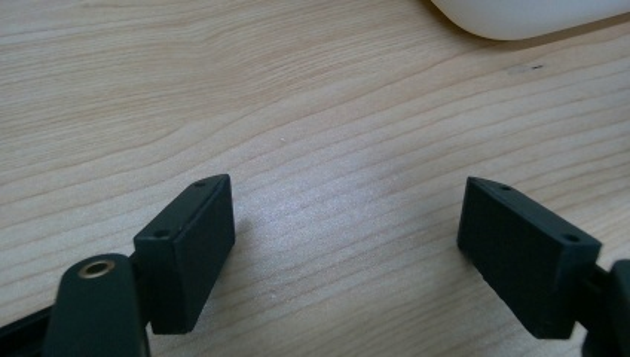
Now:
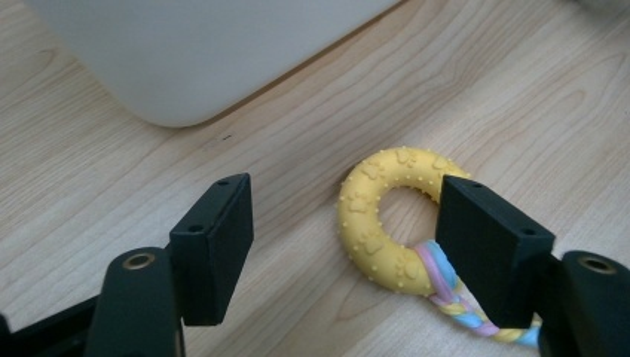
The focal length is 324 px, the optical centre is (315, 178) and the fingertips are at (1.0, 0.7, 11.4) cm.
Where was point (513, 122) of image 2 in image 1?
out of view
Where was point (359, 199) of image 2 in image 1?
out of view
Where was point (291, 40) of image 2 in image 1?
out of view
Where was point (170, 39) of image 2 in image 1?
out of view
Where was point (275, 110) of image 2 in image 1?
[598, 54]
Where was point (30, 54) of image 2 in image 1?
out of view
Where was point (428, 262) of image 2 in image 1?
out of view
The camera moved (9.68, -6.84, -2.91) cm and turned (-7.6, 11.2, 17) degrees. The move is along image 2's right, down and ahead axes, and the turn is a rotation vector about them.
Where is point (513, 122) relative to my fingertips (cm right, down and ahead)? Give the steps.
Same point in image 1: out of view, so can't triangulate
Depth ≈ 18.8 cm
Right of the camera = (x - centre x) · depth / focal length = (513 - 315) · 18.8 / 324 = 11.5 cm
Down from the camera = (y - centre y) · depth / focal length = (122 - 178) · 18.8 / 324 = -3.2 cm
From the fingertips = (right, down, depth) - fingertips = (11.5, -3.2, 18.8) - (1.0, 0.7, 11.4) = (10.5, -3.9, 7.4) cm
Would closing now pinch that exact spot? no
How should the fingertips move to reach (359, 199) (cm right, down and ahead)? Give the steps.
Same point in image 1: out of view, so can't triangulate
Depth ≈ 14.4 cm
Right of the camera = (x - centre x) · depth / focal length = (359 - 315) · 14.4 / 324 = 2.0 cm
Down from the camera = (y - centre y) · depth / focal length = (199 - 178) · 14.4 / 324 = 0.9 cm
From the fingertips = (right, down, depth) - fingertips = (2.0, 0.9, 14.4) - (1.0, 0.7, 11.4) = (1.0, 0.2, 3.0) cm
Would closing now pinch that exact spot? no
